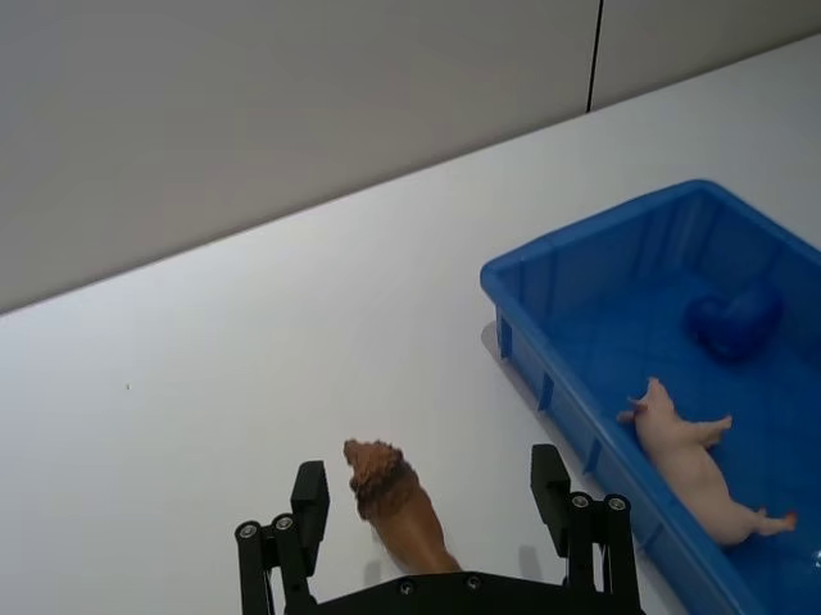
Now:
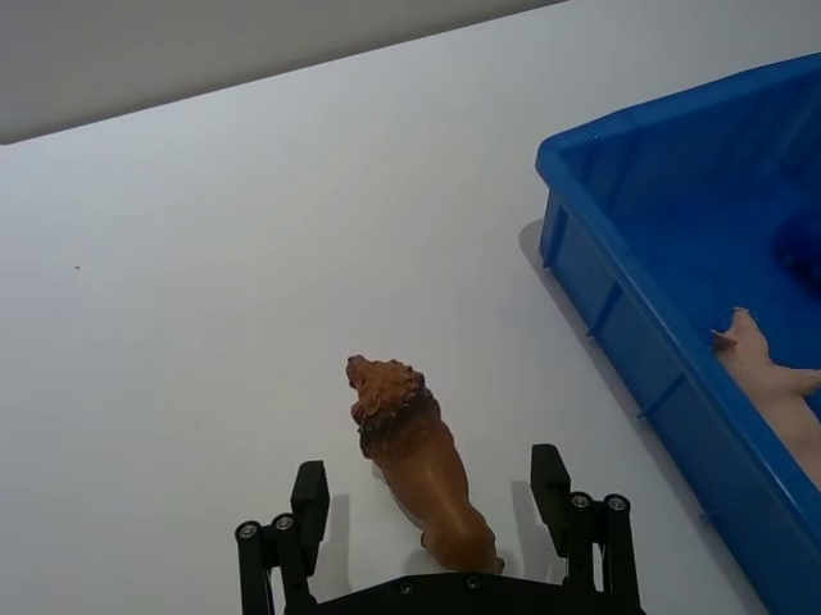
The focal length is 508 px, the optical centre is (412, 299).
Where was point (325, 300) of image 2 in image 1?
[327, 400]
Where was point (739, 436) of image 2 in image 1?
[631, 475]
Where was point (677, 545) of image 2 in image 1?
hidden
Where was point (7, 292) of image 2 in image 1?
[70, 413]
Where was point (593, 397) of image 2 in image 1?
hidden
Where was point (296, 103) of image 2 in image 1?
[297, 240]
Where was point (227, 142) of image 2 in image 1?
[243, 277]
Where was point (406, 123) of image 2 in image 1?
[385, 250]
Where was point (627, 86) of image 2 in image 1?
[561, 205]
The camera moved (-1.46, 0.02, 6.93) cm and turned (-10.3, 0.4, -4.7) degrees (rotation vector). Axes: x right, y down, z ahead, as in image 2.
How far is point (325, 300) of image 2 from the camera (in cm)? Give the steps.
Same point in image 1: (327, 400)
Lens distortion: small
Without the rotation = (327, 400) rotated by (10.3, -0.4, 4.7) degrees = (321, 300)
Shift in x = 321 - 325 = -4 px, too small to triangulate
Depth ≈ 26.8 cm
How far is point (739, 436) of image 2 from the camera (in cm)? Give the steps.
Same point in image 1: (631, 475)
Lens distortion: small
Without the rotation = (631, 475) rotated by (10.3, -0.4, 4.7) degrees = (606, 394)
Shift in x = 606 - 739 = -133 px
Pixels from centre = 606 - 412 = 194 px
Depth = (focal length · move right - pixels from centre · move ahead) / shift = (508 · (-1.46) - 194 · 6.93) / (-133) = (-741.68 - 1344.42) / (-133) = -2086.1 / (-133) = 15.7 cm
